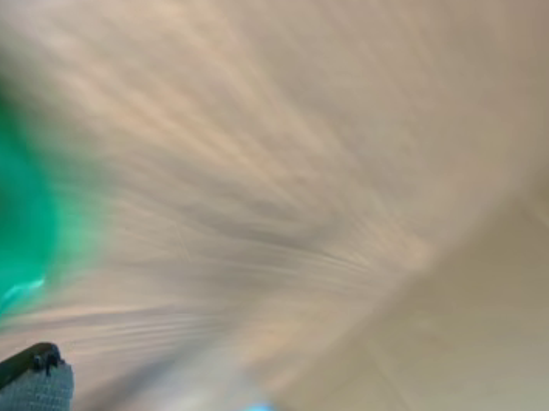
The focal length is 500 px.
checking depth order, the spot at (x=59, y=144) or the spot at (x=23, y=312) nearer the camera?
Pretty sure it's the spot at (x=59, y=144).
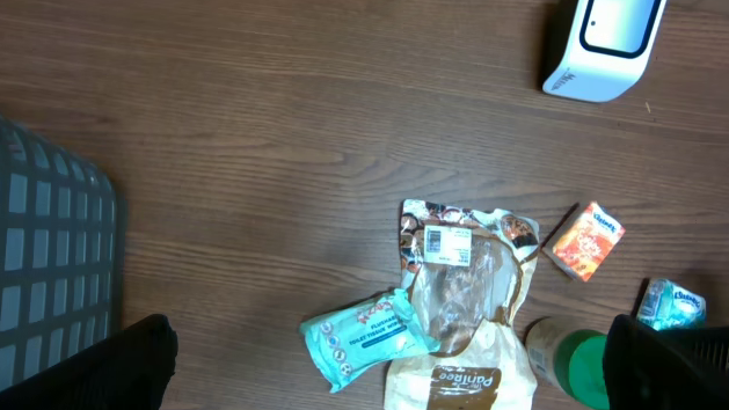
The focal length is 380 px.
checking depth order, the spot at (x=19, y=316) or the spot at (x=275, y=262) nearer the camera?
Pretty sure it's the spot at (x=19, y=316).
